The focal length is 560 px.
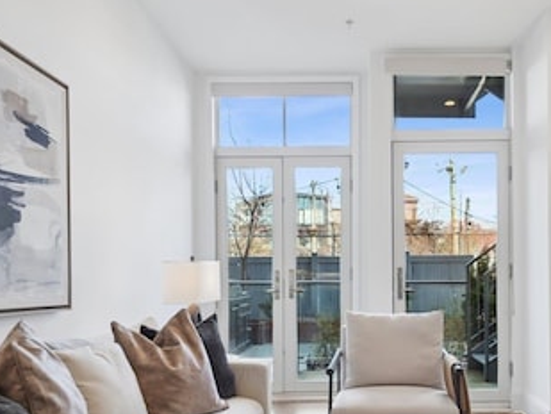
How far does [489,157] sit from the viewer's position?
4.68m

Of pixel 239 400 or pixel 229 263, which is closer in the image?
pixel 239 400

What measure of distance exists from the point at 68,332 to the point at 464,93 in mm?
3601

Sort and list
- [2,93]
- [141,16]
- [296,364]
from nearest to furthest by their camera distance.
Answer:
[2,93], [141,16], [296,364]

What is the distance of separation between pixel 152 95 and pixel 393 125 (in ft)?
6.37

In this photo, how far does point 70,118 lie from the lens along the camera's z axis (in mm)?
3131

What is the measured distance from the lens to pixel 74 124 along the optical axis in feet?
10.4

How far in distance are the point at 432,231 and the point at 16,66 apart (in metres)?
3.29

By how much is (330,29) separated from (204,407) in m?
3.03

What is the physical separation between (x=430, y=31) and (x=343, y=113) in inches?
48.7

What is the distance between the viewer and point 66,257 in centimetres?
295

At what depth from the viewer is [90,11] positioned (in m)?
3.46

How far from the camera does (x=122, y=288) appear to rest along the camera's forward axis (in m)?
3.65

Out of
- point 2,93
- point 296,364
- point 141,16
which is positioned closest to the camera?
point 2,93

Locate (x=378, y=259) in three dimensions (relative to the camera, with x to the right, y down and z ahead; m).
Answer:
(0.88, 0.45, 4.67)

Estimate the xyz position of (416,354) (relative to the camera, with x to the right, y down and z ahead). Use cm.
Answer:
(86, 90, 330)

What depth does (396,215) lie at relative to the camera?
4775 millimetres

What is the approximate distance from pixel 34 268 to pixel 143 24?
2.18 m

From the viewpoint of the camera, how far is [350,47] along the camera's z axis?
4728 mm

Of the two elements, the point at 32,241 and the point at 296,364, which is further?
the point at 296,364

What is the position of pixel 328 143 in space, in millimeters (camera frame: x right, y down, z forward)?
(520, -574, 5331)

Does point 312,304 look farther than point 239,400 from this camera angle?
Yes

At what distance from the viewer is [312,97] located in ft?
17.7
